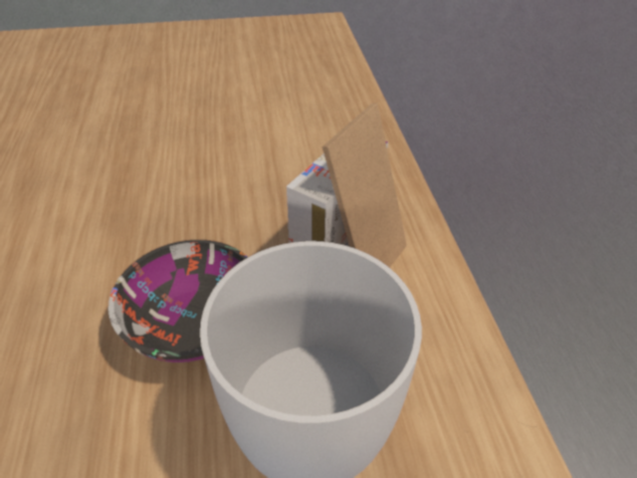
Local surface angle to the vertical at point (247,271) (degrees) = 1 deg
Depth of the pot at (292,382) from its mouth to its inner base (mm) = 118 mm
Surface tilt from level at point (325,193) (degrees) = 1 deg
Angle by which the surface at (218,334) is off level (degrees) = 89 deg
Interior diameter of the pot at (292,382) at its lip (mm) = 132 mm
